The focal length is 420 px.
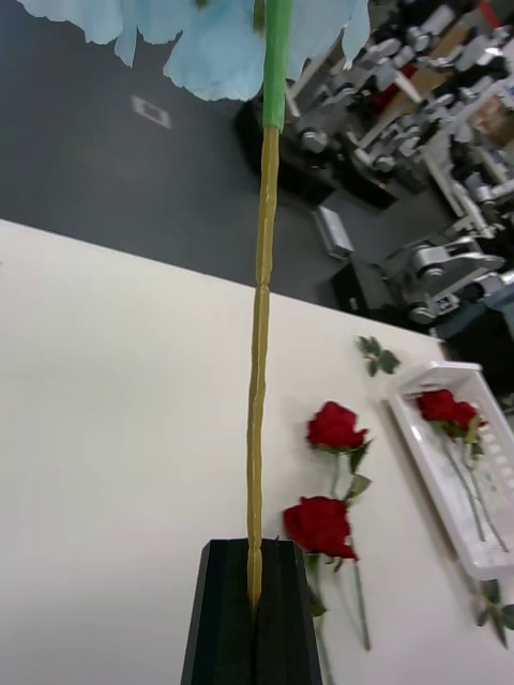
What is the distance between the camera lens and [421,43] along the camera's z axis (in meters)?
2.29

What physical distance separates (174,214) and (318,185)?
130.7 cm

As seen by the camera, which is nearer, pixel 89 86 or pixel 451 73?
pixel 89 86

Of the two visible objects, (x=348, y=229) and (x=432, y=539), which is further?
(x=348, y=229)

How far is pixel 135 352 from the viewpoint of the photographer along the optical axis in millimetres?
517

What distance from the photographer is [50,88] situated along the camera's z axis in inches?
73.77

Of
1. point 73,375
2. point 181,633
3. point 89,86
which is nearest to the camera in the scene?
point 181,633

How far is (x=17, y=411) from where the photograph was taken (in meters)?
0.40

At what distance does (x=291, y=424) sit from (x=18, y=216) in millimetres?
1300

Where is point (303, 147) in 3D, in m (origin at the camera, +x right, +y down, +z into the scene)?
(0.337, -1.350, 2.882)

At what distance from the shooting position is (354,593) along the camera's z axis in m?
0.55

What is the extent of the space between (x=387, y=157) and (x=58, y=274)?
420.1cm

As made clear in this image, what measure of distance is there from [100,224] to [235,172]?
119.5cm

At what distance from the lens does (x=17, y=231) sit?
19.58 inches

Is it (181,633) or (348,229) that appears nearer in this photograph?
(181,633)

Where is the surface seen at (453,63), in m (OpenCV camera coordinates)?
(1.682, -2.367, 3.514)

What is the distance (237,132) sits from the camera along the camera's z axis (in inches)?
113.70

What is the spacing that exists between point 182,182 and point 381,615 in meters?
2.07

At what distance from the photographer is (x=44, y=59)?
1.95 m

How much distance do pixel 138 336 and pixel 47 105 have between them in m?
1.80

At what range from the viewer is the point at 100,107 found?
6.695 ft

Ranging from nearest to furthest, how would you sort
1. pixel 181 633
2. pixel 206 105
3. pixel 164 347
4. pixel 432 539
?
pixel 181 633 < pixel 164 347 < pixel 432 539 < pixel 206 105

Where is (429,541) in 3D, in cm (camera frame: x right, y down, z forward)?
(29.7, 33.7, 70.7)
